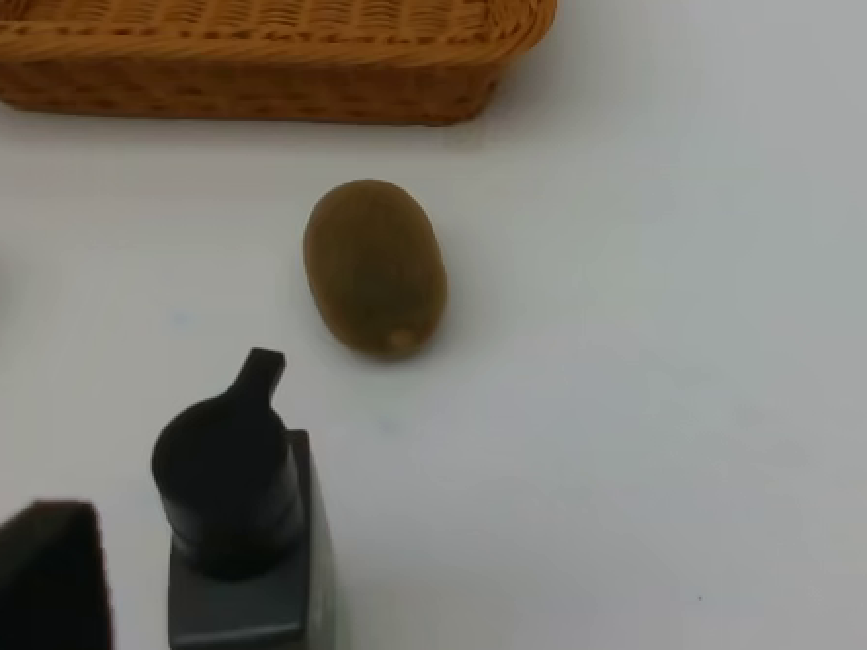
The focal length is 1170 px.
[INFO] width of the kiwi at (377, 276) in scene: 5.2 centimeters
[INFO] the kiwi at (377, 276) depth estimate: 44.3 centimeters
